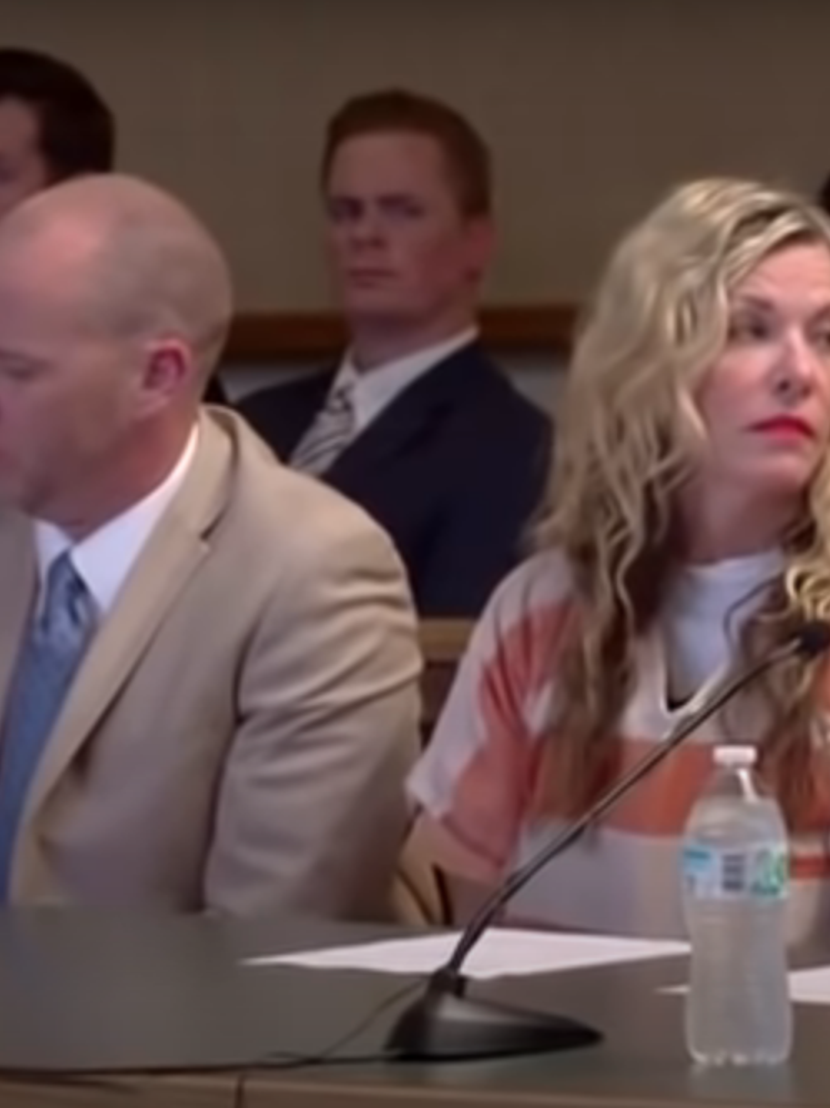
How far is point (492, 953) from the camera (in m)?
6.602
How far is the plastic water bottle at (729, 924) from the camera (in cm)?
562.9
